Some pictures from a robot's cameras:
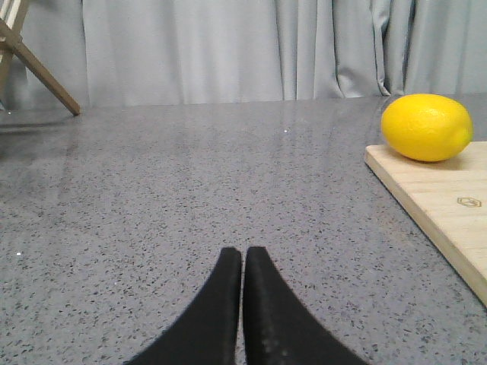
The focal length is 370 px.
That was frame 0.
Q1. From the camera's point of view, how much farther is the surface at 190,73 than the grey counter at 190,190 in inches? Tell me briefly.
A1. That's about 13.5 inches.

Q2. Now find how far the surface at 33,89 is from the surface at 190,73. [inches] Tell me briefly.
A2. Close to 11.8 inches.

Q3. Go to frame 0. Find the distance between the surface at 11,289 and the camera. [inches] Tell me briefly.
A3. It's roughly 9.8 inches from the lens.

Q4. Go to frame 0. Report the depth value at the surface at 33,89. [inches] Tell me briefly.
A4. I'd estimate 28.4 inches.

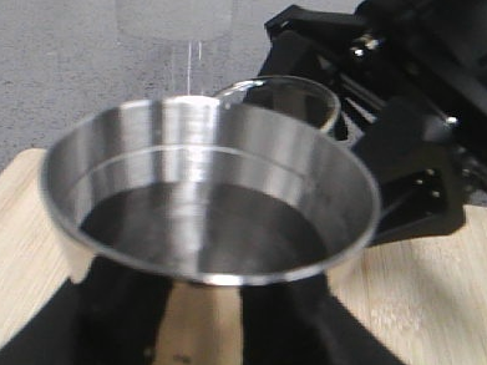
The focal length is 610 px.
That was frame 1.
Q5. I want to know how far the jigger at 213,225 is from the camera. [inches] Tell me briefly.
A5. Approximately 4.2 inches.

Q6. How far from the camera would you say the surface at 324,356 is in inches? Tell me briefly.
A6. Maybe 3.7 inches.

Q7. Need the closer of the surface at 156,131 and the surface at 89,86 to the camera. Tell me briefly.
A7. It looks like the surface at 156,131 is nearer.

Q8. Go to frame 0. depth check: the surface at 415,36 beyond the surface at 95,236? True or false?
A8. True.

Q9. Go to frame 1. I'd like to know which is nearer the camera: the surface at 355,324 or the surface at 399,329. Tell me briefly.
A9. The surface at 355,324 is nearer the lens.

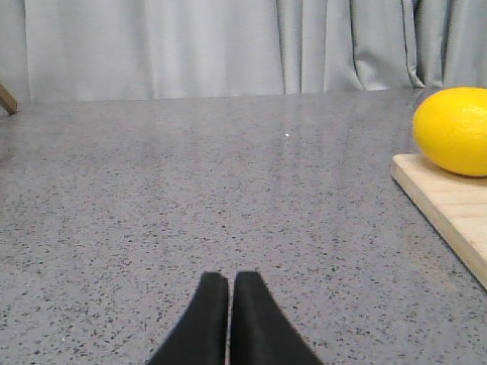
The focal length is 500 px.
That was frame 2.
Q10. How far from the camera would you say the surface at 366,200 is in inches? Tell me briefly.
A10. 15.4 inches, roughly.

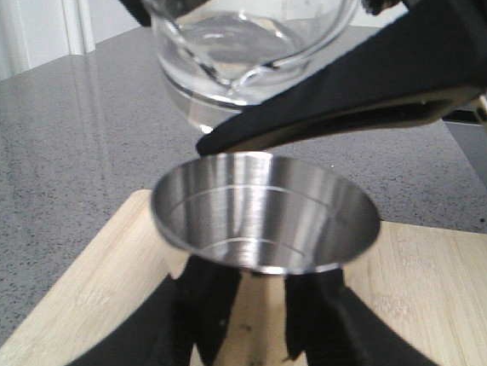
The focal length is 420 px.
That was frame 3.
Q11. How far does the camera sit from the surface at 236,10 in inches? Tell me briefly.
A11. Somewhere near 4.5 inches.

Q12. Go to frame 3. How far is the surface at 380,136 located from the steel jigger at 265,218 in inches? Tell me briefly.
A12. approx 16.4 inches

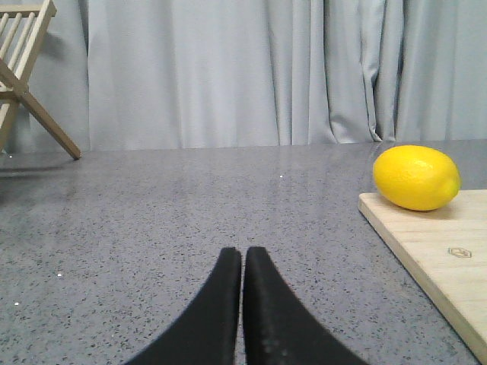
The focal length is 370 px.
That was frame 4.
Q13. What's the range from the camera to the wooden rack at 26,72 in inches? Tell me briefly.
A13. Close to 21.3 inches.

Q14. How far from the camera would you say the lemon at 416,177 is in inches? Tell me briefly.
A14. Somewhere near 13.9 inches.

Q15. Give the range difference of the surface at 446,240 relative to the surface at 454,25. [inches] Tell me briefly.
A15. Around -16.3 inches, I think.

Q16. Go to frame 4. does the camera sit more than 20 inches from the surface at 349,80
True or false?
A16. True.

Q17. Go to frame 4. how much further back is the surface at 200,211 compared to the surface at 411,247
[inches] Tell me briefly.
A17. Close to 5.2 inches.

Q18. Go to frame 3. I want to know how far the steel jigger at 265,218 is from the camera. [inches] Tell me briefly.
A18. Approximately 4.4 inches.

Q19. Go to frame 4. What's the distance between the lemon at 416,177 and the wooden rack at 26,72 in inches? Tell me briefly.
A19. It's about 20.8 inches.

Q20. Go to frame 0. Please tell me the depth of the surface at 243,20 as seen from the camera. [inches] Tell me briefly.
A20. The camera is 26.9 inches from the surface at 243,20.

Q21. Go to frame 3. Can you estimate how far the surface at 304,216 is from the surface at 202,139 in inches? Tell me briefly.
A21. roughly 1.3 inches

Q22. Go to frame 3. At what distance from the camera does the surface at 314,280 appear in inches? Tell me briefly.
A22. Somewhere near 2.8 inches.

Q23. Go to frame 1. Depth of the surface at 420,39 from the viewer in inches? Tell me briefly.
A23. The surface at 420,39 sits about 8.5 inches away.

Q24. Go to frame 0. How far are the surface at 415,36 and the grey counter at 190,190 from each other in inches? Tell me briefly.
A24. Around 21.6 inches, point to point.

